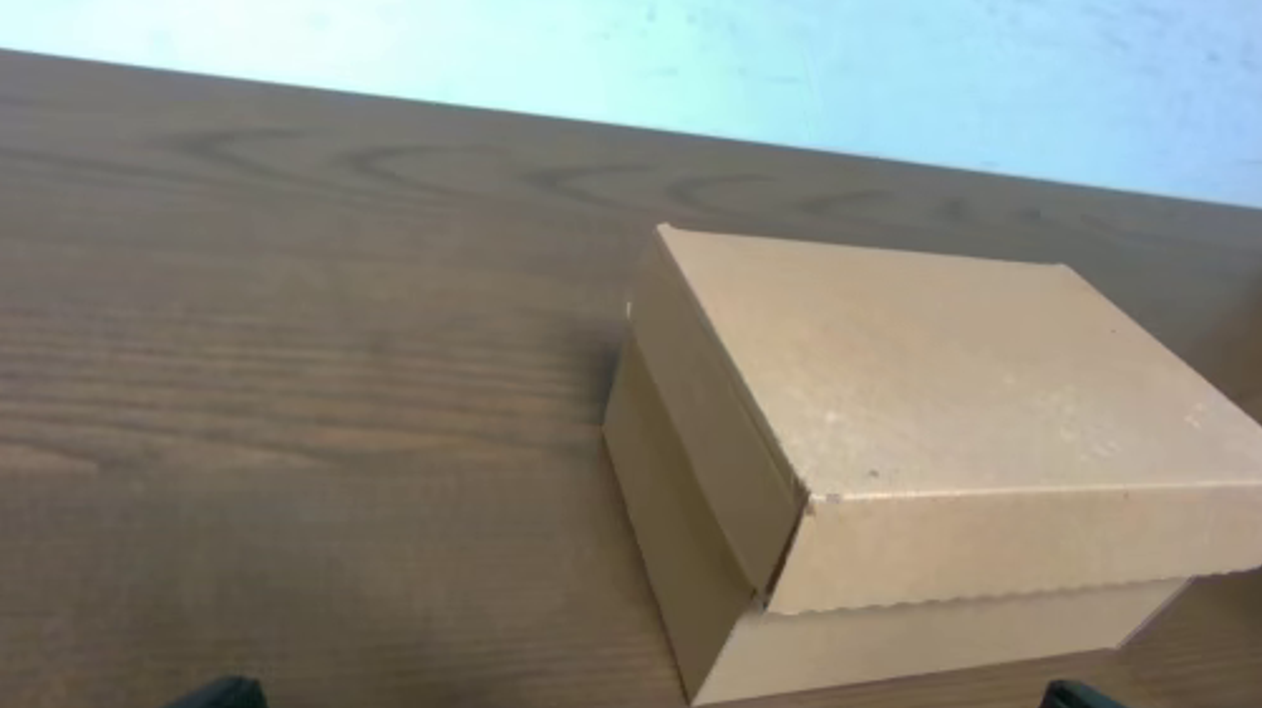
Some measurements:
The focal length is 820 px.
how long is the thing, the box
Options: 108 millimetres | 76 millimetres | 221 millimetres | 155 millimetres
221 millimetres
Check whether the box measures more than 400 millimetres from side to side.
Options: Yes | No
No
